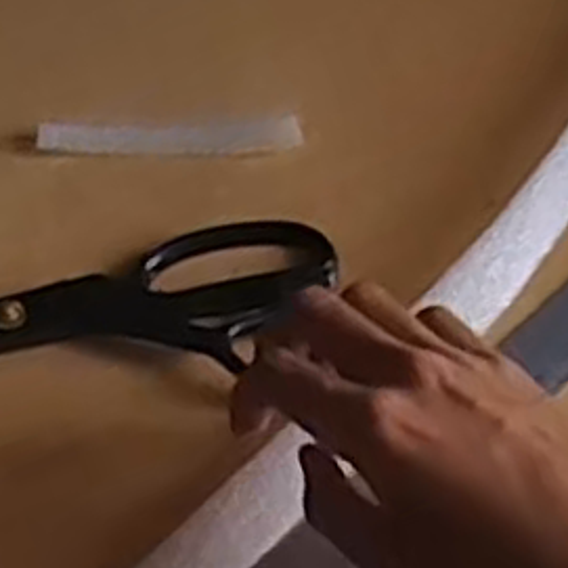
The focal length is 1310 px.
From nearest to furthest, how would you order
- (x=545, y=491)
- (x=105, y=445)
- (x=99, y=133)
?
(x=545, y=491) → (x=105, y=445) → (x=99, y=133)

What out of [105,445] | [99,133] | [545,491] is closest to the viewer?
[545,491]

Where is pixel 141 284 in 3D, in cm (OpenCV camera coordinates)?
(-5.7, 0.0, 52.2)

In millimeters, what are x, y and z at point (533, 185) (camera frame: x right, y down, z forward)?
(100, -40, 542)

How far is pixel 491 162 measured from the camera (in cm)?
57.6

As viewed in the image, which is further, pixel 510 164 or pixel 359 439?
pixel 510 164

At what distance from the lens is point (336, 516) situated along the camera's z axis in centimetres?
41.6

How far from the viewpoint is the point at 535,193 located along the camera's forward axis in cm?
54.0

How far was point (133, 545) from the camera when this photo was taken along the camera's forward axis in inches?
18.58

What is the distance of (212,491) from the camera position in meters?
0.478

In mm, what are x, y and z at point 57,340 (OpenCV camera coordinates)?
(-87, 22, 503)

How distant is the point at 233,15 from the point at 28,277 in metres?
0.171

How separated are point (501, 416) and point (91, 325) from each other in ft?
0.592

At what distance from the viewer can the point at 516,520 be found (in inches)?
15.12

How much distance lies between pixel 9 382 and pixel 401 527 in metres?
0.173

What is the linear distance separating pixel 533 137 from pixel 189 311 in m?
0.178

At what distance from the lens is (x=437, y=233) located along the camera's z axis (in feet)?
1.812

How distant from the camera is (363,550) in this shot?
16.16 inches

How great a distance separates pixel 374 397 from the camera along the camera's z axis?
39.3 centimetres

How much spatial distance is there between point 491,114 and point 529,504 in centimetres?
25.1

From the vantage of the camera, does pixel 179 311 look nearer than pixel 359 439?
No

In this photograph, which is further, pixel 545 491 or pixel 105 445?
pixel 105 445

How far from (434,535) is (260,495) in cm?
9.7
